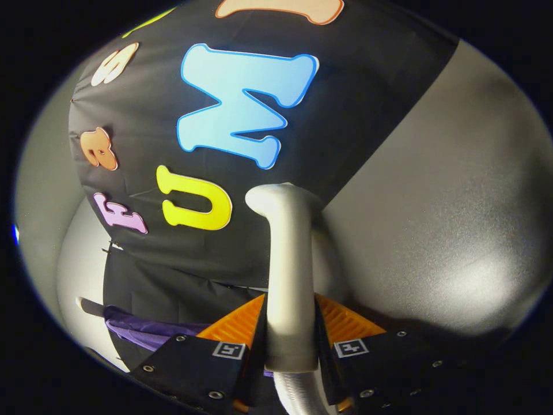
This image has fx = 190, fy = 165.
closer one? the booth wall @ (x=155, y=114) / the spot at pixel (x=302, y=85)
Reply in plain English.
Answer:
When the booth wall @ (x=155, y=114) and the spot at pixel (x=302, y=85) are compared by distance to the camera, the closer is the spot at pixel (x=302, y=85).
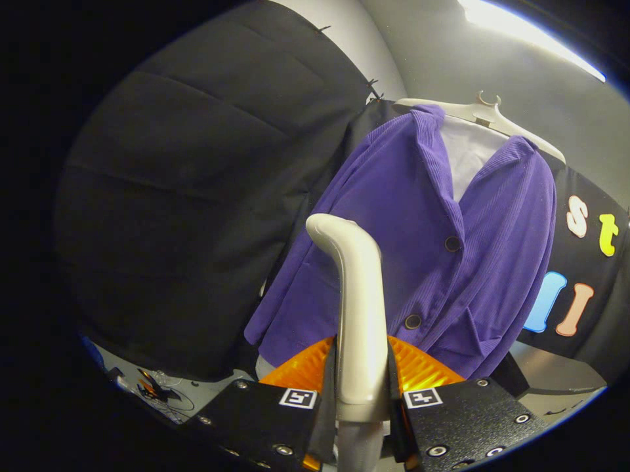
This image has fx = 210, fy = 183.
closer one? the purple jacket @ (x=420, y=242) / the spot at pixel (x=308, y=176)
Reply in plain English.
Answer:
When the purple jacket @ (x=420, y=242) and the spot at pixel (x=308, y=176) are compared by distance to the camera, the closer is the purple jacket @ (x=420, y=242).
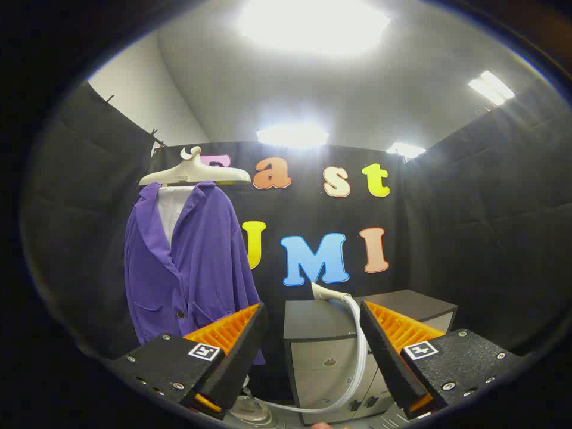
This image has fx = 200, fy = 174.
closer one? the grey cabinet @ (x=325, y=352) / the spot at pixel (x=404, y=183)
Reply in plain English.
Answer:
When the grey cabinet @ (x=325, y=352) and the spot at pixel (x=404, y=183) are compared by distance to the camera, the closer is the grey cabinet @ (x=325, y=352).
